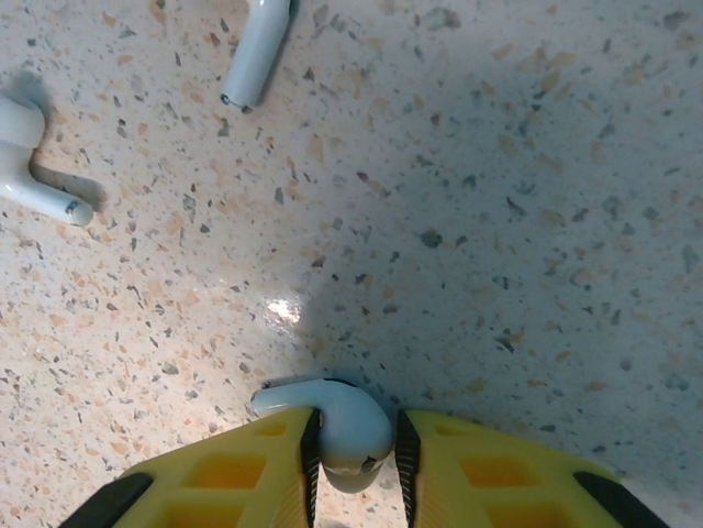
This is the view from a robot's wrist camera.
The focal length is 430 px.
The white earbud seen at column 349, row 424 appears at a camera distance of 8.4 centimetres.
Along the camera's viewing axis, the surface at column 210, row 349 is 9.9 centimetres out.
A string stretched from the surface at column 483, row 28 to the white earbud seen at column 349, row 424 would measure 7.4 centimetres.
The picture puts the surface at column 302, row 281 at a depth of 8.9 centimetres.
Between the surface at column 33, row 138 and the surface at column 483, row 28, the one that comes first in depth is the surface at column 483, row 28.
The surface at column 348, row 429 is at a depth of 8.4 centimetres.
